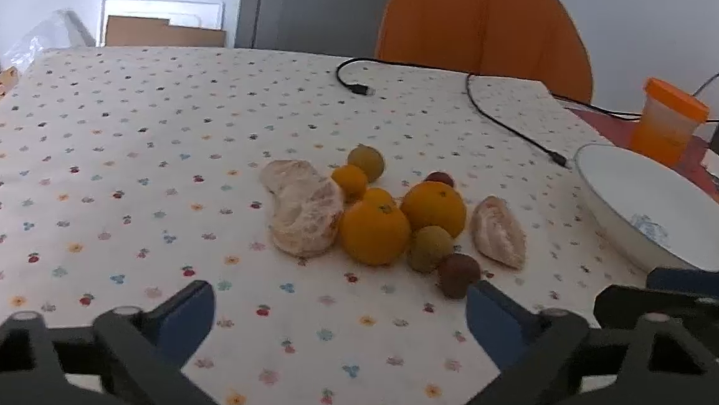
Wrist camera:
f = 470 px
Input: Identify the orange-lidded cup and give its position relative to the camera as x, y, z in inches, using the axes x right, y down, z forward.
Output: (16.2, -3.0, 18.7)
